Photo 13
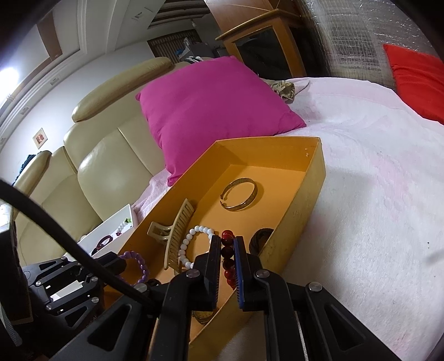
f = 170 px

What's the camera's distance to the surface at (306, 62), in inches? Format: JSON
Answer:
{"result_in": 23.1}
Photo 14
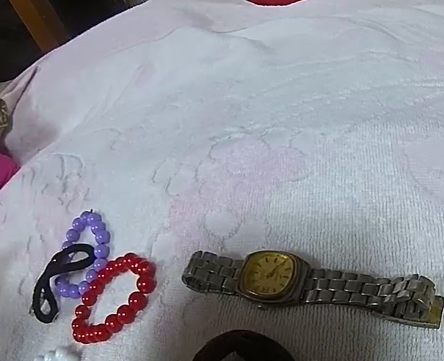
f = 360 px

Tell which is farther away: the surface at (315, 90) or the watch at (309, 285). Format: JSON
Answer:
{"result": "surface at (315, 90)"}
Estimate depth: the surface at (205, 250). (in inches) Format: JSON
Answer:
{"result_in": 6.8}
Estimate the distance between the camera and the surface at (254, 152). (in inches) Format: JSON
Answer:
{"result_in": 7.8}
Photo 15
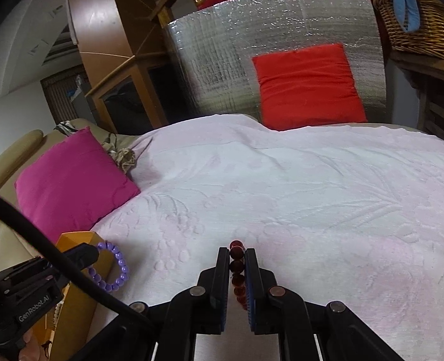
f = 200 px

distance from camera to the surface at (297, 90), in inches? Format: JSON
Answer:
{"result_in": 25.0}
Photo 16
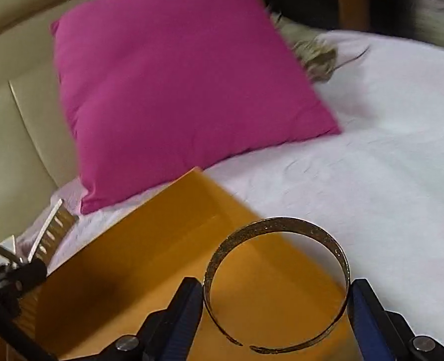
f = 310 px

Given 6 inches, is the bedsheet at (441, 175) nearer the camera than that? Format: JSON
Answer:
{"result": false}
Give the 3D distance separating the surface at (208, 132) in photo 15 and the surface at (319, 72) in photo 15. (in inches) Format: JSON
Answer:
{"result_in": 19.4}
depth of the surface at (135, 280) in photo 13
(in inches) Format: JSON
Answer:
{"result_in": 9.4}
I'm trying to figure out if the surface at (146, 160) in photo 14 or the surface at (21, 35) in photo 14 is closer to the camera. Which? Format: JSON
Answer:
{"result": "surface at (146, 160) in photo 14"}
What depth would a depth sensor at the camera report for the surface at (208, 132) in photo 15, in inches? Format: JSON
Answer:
{"result_in": 22.7}
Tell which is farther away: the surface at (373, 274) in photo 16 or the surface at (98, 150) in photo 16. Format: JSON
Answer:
{"result": "surface at (98, 150) in photo 16"}
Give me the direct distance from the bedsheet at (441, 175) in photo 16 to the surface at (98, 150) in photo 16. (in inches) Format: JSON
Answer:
{"result_in": 16.7}
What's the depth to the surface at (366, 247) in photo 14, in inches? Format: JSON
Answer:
{"result_in": 5.2}
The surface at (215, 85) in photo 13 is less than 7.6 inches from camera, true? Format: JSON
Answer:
{"result": false}
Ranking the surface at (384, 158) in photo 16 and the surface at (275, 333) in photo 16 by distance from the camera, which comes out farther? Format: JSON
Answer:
{"result": "surface at (384, 158) in photo 16"}
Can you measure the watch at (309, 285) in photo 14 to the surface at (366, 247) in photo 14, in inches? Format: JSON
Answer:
{"result_in": 1.1}
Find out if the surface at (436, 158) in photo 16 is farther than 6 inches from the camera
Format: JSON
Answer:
{"result": true}
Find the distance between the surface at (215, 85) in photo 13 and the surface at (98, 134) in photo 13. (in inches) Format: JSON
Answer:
{"result_in": 18.6}
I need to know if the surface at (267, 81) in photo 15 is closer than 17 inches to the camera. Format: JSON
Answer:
{"result": false}
